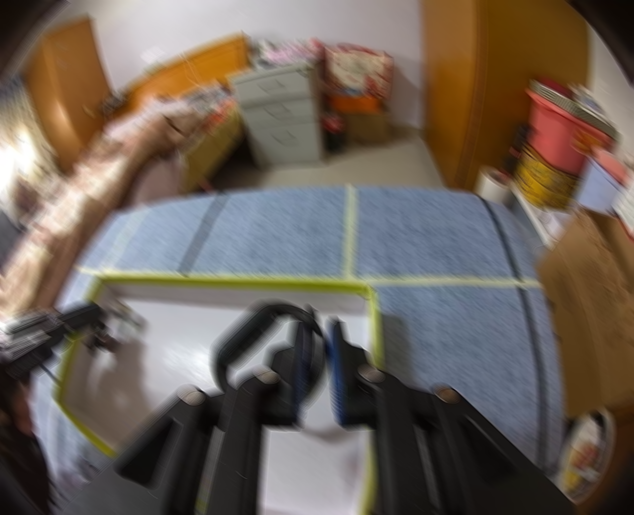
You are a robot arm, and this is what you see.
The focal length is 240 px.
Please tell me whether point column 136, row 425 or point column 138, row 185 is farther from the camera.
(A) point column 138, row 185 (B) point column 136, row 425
A
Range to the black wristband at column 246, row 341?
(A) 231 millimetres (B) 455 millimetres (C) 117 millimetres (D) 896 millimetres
C
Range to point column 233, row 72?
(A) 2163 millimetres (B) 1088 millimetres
B
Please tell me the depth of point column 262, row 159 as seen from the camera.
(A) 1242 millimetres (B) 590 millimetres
A
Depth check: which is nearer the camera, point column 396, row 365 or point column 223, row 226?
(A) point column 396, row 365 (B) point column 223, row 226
A
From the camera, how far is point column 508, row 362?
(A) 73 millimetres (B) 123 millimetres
B
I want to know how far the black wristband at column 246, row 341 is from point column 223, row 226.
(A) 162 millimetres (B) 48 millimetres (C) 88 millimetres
A
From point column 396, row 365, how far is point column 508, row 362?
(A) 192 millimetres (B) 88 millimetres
B
